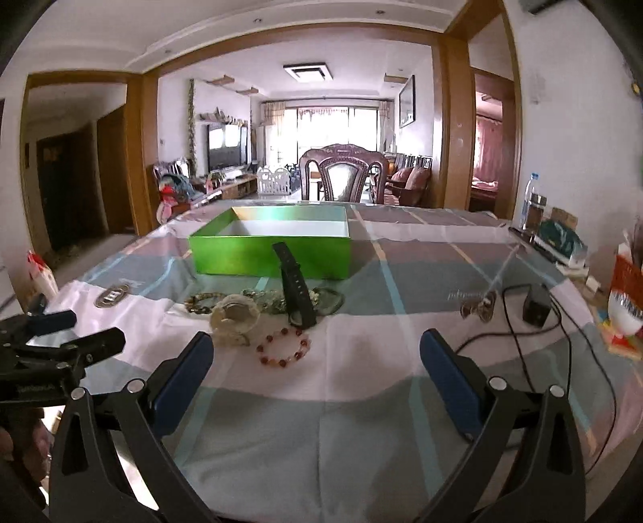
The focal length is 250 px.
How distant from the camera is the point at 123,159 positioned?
8.443 feet

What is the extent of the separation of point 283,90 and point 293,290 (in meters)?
6.106

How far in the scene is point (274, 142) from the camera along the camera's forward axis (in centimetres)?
558.3

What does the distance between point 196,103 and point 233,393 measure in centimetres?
462.4

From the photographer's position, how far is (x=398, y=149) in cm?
471.0

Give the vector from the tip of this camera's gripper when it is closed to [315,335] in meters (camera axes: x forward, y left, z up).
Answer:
(0.158, 0.005, -0.051)

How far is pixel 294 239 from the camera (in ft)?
1.226

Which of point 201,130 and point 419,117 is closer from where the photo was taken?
point 419,117

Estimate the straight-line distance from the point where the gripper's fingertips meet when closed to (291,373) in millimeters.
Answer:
132

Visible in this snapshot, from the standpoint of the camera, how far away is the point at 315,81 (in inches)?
164.48

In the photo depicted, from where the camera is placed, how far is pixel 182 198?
2818 millimetres

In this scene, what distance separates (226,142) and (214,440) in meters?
5.321

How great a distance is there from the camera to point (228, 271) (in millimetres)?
408

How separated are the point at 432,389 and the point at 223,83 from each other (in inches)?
203.46

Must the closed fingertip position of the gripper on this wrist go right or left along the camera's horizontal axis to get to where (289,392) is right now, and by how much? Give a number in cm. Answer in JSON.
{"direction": "left", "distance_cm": 2.9}

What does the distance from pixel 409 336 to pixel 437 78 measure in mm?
2689

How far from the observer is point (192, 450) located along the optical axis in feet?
0.464

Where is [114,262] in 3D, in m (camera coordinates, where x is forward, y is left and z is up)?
(0.457, 0.503, -0.001)

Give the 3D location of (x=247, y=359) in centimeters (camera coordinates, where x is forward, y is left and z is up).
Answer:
(24.8, 7.7, -10.7)

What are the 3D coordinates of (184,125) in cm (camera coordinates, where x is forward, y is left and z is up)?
(318.0, 219.8, 223.1)

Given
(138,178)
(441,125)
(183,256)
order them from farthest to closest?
(138,178) > (441,125) > (183,256)

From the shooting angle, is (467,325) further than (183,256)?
No

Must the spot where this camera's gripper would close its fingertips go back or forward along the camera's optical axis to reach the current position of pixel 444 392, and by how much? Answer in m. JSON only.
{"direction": "back", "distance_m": 0.053}

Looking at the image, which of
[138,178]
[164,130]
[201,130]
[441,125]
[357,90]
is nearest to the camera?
[441,125]

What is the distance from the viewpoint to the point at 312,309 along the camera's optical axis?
0.967ft

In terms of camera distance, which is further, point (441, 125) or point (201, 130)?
point (201, 130)

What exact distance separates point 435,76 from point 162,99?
3.613 metres
